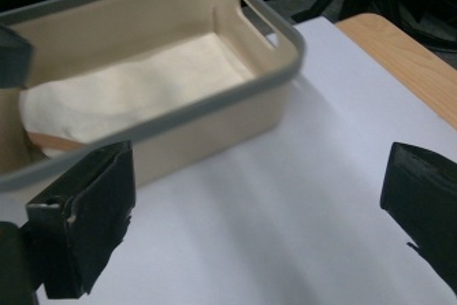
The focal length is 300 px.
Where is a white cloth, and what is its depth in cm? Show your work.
Location: (84, 107)
Opposite edges: (25, 125), (238, 60)
Span in the image = √((238 - 25)² + (125 - 60)²) = 223 px
Physical span ≈ 22.7 cm
Distance = focal length × physical span / span in the image = 300 × 22.7 / 223 = 30.5 cm
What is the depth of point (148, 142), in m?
0.216
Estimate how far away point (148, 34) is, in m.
0.350
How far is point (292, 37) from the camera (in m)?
0.250
